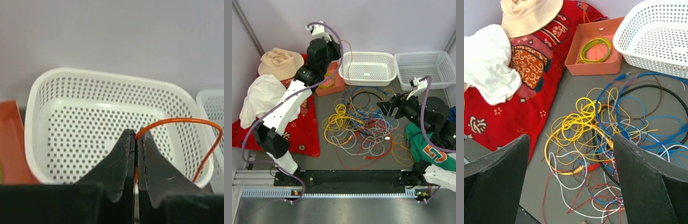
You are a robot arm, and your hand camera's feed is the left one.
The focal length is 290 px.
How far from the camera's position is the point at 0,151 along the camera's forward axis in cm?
52.2

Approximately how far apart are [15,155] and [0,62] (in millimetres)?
167

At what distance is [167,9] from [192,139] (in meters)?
0.287

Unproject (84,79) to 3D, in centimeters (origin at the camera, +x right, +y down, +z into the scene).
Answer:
(-5.5, -6.5, 58.0)

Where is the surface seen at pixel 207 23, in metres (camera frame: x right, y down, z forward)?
(0.175, -0.162, 0.504)

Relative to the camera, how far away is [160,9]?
1.511 ft

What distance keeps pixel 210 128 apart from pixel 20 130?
0.369m

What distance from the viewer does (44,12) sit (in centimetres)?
43.6

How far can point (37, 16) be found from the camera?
44.1 centimetres

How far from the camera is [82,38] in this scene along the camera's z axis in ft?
1.627

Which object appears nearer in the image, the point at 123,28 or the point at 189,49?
the point at 123,28

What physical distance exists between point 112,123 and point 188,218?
595 millimetres

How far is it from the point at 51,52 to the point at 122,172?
460 millimetres

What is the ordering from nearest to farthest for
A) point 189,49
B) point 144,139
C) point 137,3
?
point 144,139 → point 137,3 → point 189,49

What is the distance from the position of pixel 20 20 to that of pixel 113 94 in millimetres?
254

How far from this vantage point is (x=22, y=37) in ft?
1.560

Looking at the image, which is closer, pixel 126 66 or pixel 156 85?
pixel 126 66

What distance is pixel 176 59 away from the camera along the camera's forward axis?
584 mm

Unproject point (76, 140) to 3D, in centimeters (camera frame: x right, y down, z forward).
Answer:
(-7.0, 5.6, 57.9)

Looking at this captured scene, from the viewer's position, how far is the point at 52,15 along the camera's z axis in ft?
1.452

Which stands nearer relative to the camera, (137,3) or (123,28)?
(137,3)

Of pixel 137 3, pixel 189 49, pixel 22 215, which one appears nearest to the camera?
pixel 22 215

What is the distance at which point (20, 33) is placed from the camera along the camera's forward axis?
465 mm
